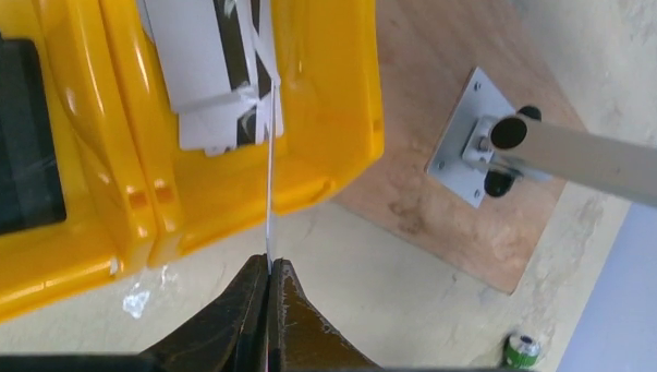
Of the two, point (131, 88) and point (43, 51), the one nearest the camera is point (131, 88).
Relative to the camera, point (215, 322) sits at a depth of 8.9 centimeters.
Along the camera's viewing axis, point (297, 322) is 9.1 centimeters out.
